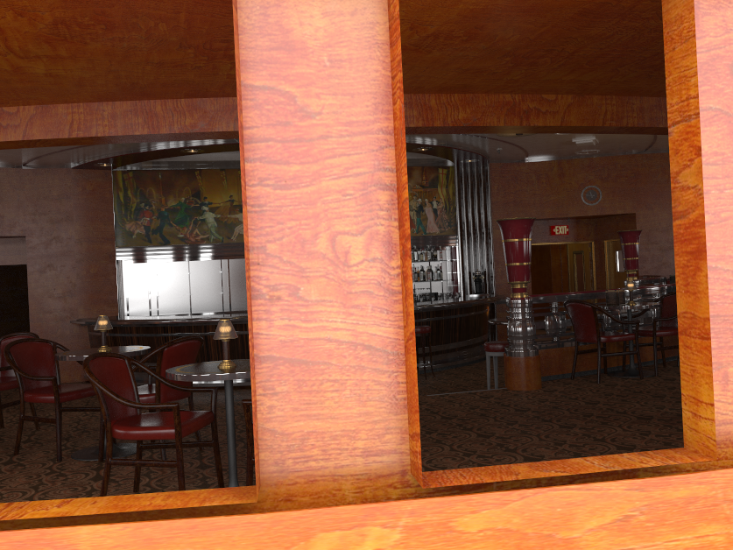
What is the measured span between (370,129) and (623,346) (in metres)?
6.86

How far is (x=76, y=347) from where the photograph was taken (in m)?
12.9

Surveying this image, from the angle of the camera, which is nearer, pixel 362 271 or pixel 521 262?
pixel 362 271

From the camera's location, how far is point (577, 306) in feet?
24.9

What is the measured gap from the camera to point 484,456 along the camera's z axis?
4.84m

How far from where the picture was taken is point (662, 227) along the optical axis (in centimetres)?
1457

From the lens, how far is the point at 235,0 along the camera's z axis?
2060 mm

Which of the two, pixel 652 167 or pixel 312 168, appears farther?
pixel 652 167

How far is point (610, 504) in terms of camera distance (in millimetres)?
2035

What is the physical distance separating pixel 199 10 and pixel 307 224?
4.56 feet

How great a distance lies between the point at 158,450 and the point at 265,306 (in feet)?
12.3

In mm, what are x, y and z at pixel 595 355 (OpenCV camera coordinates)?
(2408, 841, 8132)

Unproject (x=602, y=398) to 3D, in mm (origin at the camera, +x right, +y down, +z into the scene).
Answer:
(2026, 1061, 6640)

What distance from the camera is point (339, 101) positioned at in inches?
85.0

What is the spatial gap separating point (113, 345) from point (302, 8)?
10930mm

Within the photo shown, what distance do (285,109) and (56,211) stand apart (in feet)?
38.8

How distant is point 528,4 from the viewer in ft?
10.4

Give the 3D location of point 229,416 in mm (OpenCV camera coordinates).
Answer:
(-722, 747, 4117)

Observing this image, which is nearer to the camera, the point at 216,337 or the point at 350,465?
the point at 350,465

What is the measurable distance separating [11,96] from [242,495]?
3.21 meters

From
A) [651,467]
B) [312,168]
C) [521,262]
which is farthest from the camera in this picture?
[521,262]

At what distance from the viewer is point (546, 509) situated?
6.59ft

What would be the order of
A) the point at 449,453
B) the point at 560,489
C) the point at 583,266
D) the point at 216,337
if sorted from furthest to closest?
the point at 583,266 > the point at 449,453 > the point at 216,337 > the point at 560,489
